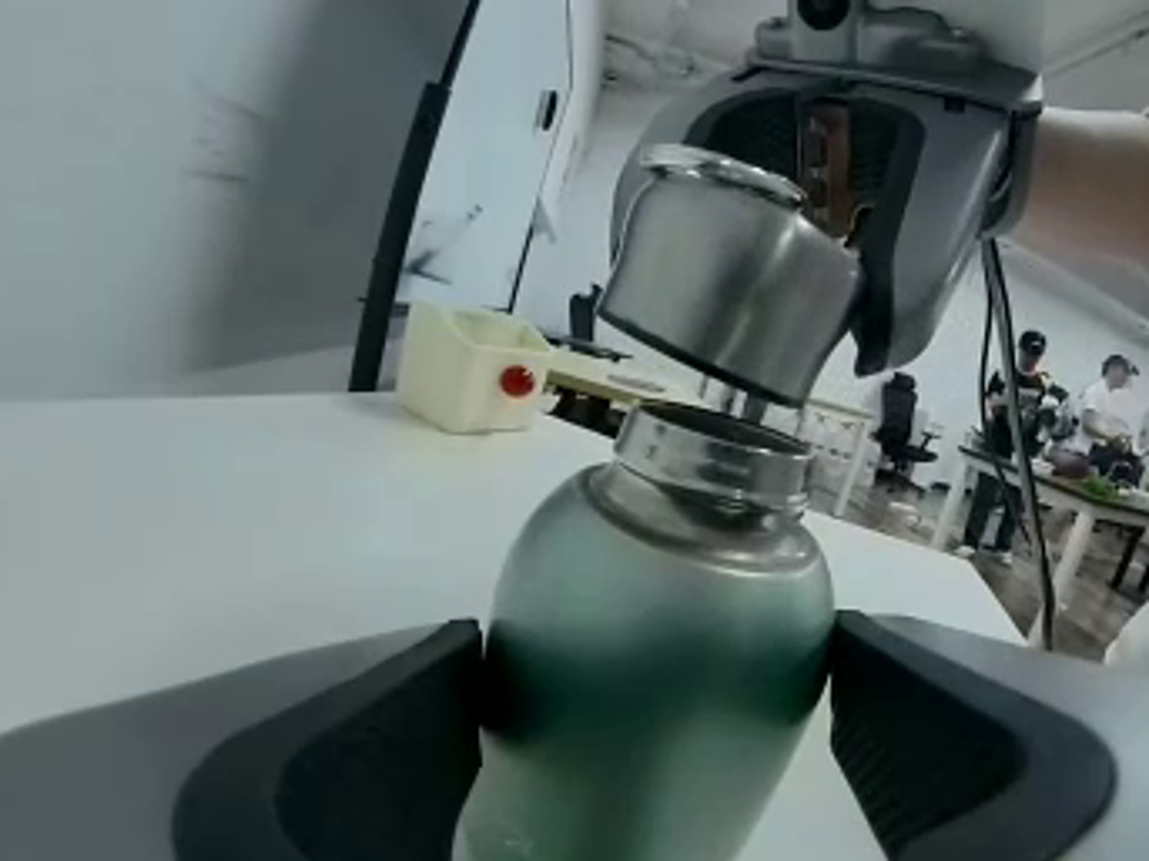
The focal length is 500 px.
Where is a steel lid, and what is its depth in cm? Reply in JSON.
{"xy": [731, 273], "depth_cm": 8.3}
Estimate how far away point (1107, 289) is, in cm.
438.0
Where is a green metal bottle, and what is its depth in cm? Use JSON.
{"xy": [644, 681], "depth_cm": 8.0}
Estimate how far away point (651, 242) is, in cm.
8.8
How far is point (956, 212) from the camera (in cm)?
10.0
